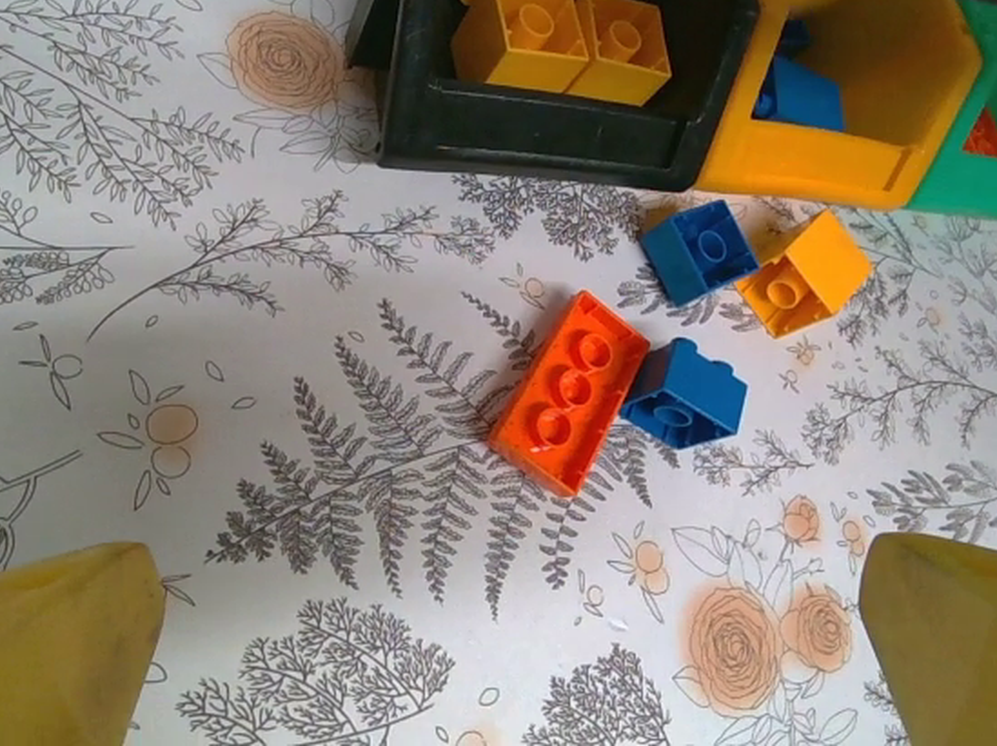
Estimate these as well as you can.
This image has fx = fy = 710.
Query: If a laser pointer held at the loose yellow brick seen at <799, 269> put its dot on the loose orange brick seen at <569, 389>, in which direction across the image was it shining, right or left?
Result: left
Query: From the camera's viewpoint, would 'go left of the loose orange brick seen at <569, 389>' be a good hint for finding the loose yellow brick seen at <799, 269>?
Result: no
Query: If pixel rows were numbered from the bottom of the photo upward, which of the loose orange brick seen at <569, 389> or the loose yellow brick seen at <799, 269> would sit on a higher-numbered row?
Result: the loose yellow brick
